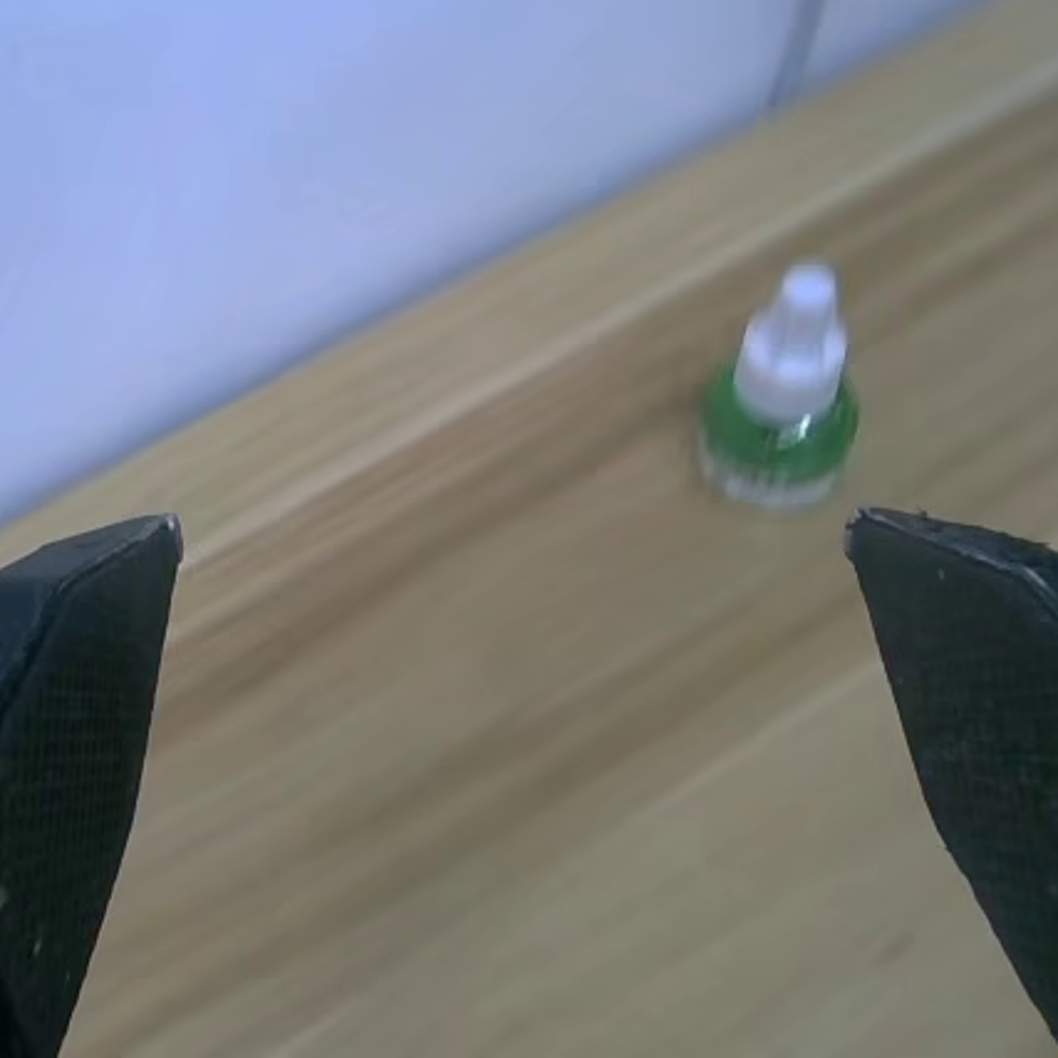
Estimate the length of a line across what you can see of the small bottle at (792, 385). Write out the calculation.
True size ≈ 3.9 cm
Edges: (709, 385), (848, 385)
Apparent size = 848 - 709 = 139 px
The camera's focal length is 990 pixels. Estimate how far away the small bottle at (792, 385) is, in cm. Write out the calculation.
Distance from the camera = focal length × true size / apparent size = 990 × 3.9 / 139 = 27.8 cm
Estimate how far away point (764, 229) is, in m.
0.340
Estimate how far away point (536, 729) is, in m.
0.268
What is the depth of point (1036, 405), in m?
0.284
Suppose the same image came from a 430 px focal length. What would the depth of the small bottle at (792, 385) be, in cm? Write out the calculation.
Distance from the camera = focal length × true size / apparent size = 430 × 3.9 / 139 = 12.1 cm
